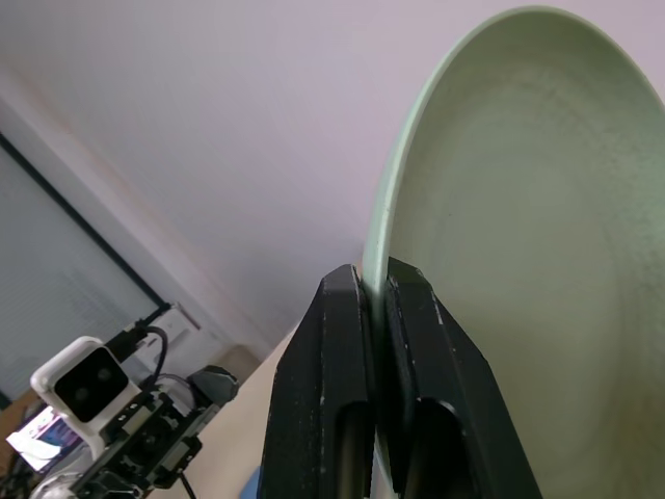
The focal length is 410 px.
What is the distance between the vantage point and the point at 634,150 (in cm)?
17.1

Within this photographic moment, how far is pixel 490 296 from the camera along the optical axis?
5.26 inches

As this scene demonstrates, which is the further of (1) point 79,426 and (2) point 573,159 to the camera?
(1) point 79,426

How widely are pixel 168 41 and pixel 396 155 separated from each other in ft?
3.231

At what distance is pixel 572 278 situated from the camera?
16.0 cm

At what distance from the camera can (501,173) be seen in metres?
0.140

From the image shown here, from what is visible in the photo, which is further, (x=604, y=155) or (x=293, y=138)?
(x=293, y=138)

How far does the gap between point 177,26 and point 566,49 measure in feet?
2.982

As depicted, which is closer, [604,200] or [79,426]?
[604,200]

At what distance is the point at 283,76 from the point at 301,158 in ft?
0.573

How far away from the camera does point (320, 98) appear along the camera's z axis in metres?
0.792

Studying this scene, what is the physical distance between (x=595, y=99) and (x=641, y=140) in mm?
31

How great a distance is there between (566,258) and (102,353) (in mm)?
283

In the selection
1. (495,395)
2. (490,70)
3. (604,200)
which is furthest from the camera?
(604,200)

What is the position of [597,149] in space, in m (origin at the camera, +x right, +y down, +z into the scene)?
(0.111, -0.040, 0.167)

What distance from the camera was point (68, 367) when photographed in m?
0.265

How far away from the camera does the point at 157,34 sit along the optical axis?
0.898m

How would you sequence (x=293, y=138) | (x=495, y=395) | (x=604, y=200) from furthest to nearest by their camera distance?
(x=293, y=138), (x=604, y=200), (x=495, y=395)

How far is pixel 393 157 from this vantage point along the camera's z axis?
3.43 inches

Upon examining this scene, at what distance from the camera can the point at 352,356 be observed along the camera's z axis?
0.065 m

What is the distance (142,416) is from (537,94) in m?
0.287

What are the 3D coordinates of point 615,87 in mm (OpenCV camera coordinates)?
(112, -62, 158)

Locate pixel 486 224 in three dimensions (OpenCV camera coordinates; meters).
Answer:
(0.052, -0.008, 0.135)
